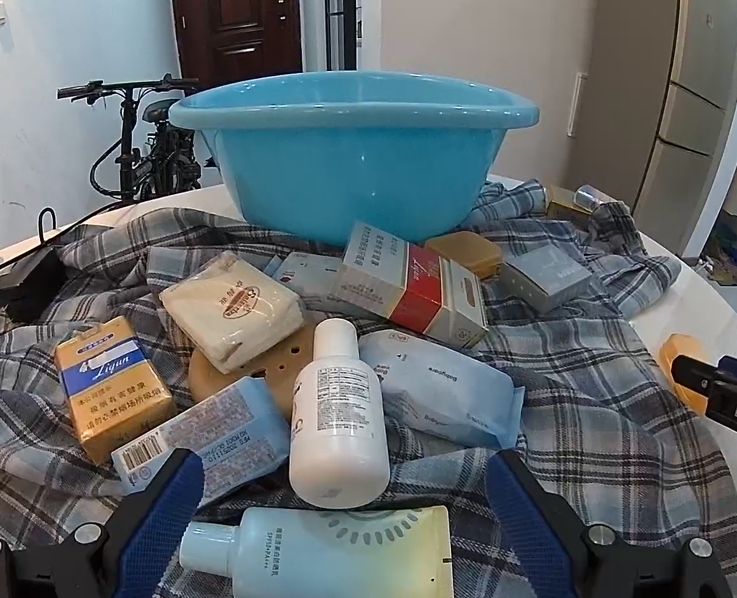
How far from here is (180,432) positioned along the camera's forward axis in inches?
5.64

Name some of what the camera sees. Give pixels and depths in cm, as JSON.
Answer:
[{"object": "red-and-grey box", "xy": [419, 294], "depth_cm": 20.2}, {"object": "pale blue tube", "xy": [326, 561], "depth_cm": 12.1}, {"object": "blue basin", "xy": [355, 152], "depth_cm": 21.2}, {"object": "gold box", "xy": [114, 390], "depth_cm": 15.9}, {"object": "white bottle", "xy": [339, 425], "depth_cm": 13.6}]

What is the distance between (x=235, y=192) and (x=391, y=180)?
4.88 inches

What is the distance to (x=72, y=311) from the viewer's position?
244 mm

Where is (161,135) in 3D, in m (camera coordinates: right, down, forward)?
(-0.882, -0.746, 1.433)

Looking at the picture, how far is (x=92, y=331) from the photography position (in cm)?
19.3

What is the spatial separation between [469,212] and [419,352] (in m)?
0.164

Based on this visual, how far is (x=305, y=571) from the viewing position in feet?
0.383

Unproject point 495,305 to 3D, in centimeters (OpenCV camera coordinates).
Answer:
(8.7, 0.3, 25.9)

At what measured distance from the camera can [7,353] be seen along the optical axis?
18.9 cm

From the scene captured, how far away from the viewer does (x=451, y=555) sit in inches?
5.32

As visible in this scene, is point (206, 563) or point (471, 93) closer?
point (206, 563)

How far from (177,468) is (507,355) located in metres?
0.192

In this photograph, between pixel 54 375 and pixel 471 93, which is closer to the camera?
pixel 54 375

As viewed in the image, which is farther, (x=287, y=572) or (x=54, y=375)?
(x=54, y=375)

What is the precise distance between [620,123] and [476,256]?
1556mm

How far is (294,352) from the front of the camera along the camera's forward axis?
0.679 feet

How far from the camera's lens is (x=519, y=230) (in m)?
0.318
